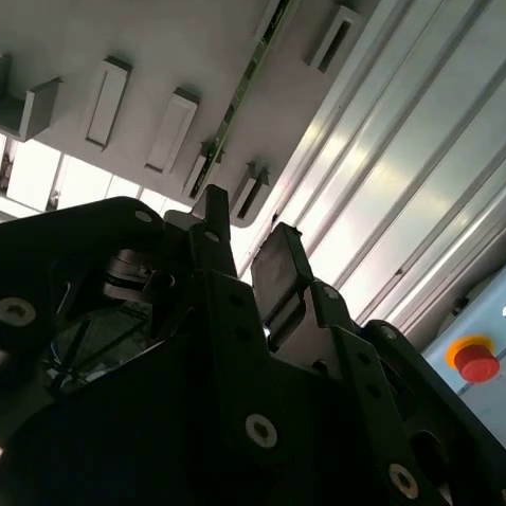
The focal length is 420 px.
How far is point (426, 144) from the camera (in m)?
0.289
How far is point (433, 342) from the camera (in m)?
0.340
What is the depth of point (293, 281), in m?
0.128
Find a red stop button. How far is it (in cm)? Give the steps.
Pixel: (477, 365)
Opposite edges: (465, 346), (487, 380)
Apparent size = √((487 − 465)² + (380 − 346)²) = 40 px
Actual size ≈ 2.9 cm
Distance = focal length × actual size / apparent size = 420 × 2.9 / 40 = 30.4 cm
